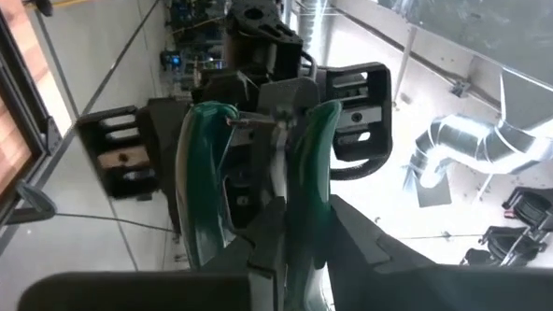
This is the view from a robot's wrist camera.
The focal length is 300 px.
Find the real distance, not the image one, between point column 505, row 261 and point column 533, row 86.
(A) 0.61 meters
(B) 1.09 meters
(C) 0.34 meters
B
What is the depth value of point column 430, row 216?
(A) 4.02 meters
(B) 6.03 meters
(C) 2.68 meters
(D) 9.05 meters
C
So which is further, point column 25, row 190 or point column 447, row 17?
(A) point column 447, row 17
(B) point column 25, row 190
A
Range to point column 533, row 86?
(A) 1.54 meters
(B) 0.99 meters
A
